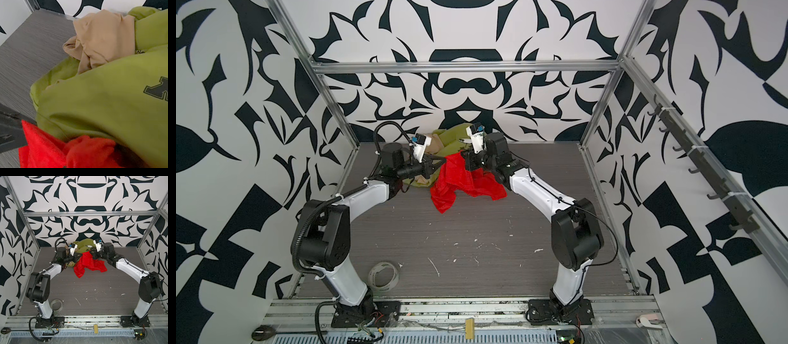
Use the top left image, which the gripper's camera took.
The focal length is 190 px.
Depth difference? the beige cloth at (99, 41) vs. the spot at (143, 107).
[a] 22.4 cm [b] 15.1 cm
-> [b] 15.1 cm
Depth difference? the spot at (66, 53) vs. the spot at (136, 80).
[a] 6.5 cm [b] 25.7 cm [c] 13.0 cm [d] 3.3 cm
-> [b] 25.7 cm
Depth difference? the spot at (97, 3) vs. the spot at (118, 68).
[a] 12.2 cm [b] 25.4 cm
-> [b] 25.4 cm
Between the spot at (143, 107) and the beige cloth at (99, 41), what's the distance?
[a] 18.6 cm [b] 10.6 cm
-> [a] 18.6 cm
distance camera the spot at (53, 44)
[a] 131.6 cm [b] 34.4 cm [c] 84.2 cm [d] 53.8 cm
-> [d] 53.8 cm
